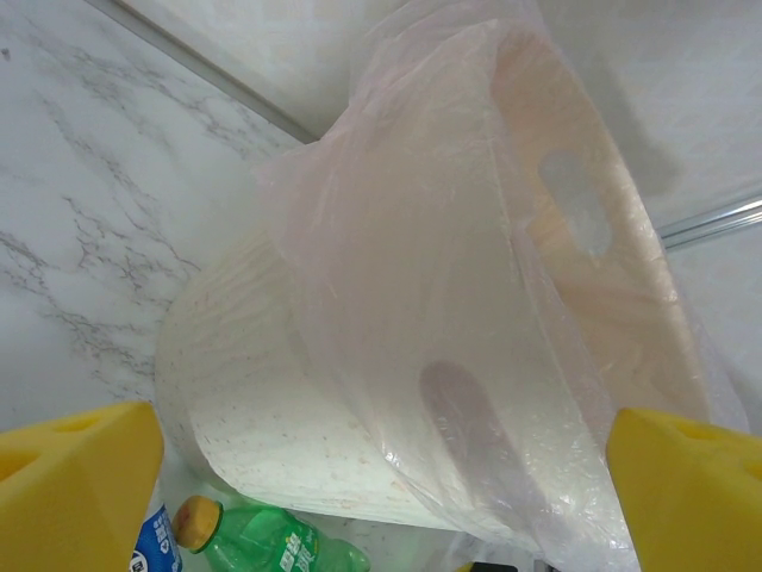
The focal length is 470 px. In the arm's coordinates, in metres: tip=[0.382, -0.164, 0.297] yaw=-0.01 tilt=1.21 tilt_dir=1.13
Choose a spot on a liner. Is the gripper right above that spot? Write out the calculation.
Liner: at (393, 238)
Spot straight below the gripper: (20, 490)
Offset right in the image ~ 0.030 m
Offset up in the image ~ 0.073 m
Image right, in the arm's axes = (cos(yaw), sin(yaw)) = (cos(-0.01), sin(-0.01)) = (1.000, -0.010)
Image up, in the arm's axes = (-sin(yaw), cos(yaw)) = (0.010, 1.000)
Move = offset right * image right + offset up * image up = 0.030 * (1.000, -0.010) + 0.073 * (0.010, 1.000) = (0.031, 0.073) m
Target = tip + move = (0.382, -0.164) + (0.031, 0.073) = (0.413, -0.091) m
Distance to move = sqrt(0.031**2 + 0.073**2) = 0.079 m
Lined up (within 0.02 m)? 0.079 >= 0.02, so no
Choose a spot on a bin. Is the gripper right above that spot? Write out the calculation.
Bin: at (298, 393)
Spot straight below the gripper: (20, 490)
Offset right in the image ~ 0.061 m
Offset up in the image ~ 0.040 m
Image right, in the arm's axes = (cos(yaw), sin(yaw)) = (cos(-0.01), sin(-0.01)) = (1.000, -0.010)
Image up, in the arm's axes = (-sin(yaw), cos(yaw)) = (0.010, 1.000)
Move = offset right * image right + offset up * image up = 0.061 * (1.000, -0.010) + 0.040 * (0.010, 1.000) = (0.061, 0.039) m
Target = tip + move = (0.382, -0.164) + (0.061, 0.039) = (0.443, -0.125) m
Distance to move = sqrt(0.061**2 + 0.039**2) = 0.072 m
Lined up (within 0.02 m)? 0.072 >= 0.02, so no
